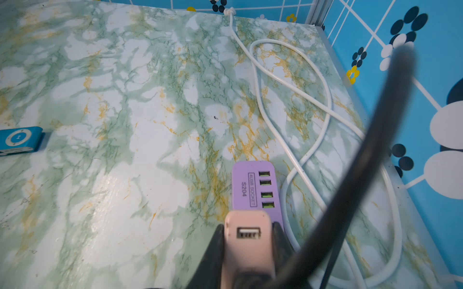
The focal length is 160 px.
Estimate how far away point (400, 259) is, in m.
0.185
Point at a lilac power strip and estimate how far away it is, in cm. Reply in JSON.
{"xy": [254, 188], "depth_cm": 17.6}
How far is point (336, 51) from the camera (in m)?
0.406
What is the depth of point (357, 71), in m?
0.346
